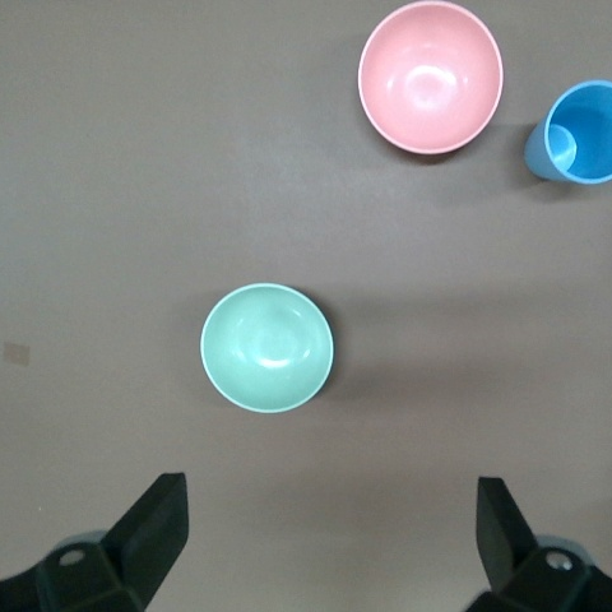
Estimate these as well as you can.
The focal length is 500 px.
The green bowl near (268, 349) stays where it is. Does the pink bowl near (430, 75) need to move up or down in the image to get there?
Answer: down
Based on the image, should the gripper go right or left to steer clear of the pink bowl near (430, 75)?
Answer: left
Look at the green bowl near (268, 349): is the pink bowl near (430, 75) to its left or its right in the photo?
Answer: right
